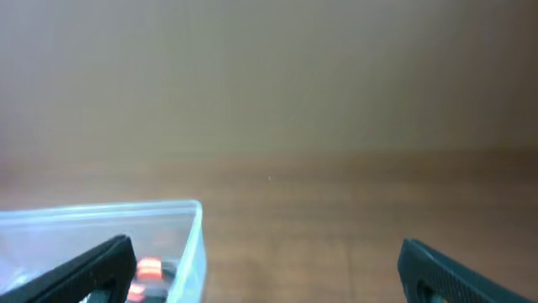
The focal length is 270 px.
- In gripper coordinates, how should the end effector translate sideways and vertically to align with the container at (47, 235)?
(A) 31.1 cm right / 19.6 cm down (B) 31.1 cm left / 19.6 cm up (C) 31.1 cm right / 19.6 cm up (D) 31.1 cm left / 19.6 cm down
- D
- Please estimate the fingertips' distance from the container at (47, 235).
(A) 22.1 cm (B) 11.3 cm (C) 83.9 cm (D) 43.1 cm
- D
